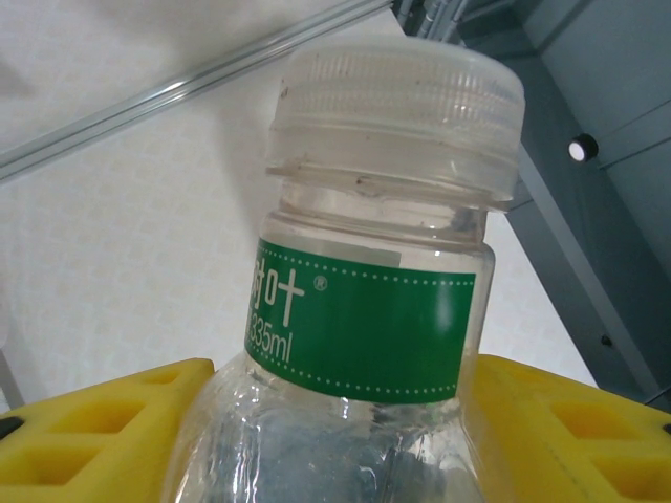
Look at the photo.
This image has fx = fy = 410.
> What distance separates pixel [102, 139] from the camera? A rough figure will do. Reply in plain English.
781 millimeters from the camera.
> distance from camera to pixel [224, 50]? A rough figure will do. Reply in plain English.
I'd say 771 millimeters.
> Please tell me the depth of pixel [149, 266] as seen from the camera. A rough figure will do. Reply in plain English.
Around 760 millimeters.
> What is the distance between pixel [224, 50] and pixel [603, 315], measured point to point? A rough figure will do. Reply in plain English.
Around 3031 millimeters.
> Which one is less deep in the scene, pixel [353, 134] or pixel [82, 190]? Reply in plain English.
It looks like pixel [353, 134] is nearer.
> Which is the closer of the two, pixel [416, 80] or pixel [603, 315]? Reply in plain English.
Pixel [416, 80], I think.
